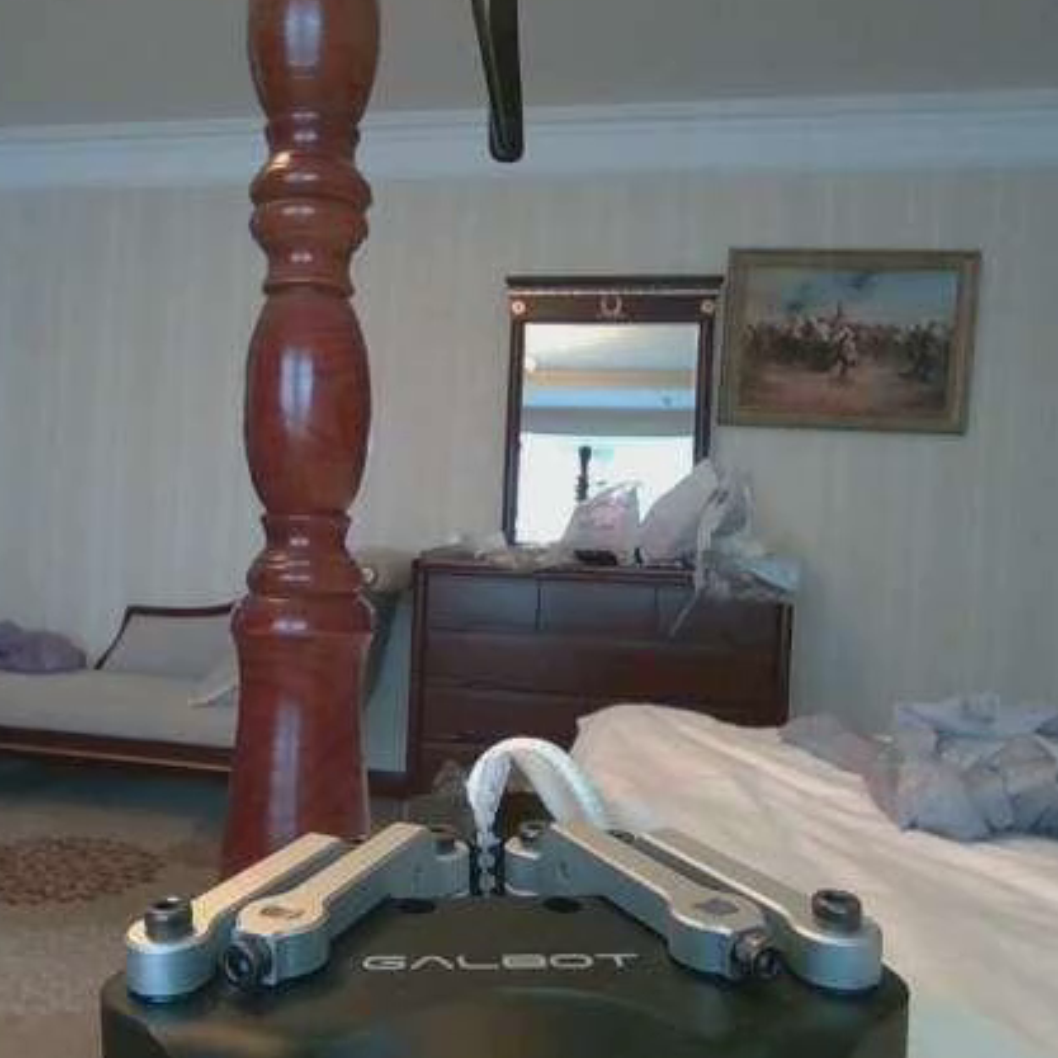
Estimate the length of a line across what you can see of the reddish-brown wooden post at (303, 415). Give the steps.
Real size: about 7.4 cm
Endpoints: (245, 414), (369, 418)
Size in the image = sqrt((369 - 245)^2 + (418 - 414)^2) = 124 px
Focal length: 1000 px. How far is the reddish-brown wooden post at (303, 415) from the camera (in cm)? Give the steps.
Depth = focal length * real size / size in the image = 1000 * 7.4 / 124 = 59.7 cm
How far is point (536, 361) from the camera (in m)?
3.502
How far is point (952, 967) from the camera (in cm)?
60.6
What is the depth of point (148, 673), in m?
3.666
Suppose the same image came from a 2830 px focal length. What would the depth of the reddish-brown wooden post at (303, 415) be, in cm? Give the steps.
Depth = focal length * real size / size in the image = 2830 * 7.4 / 124 = 168.9 cm
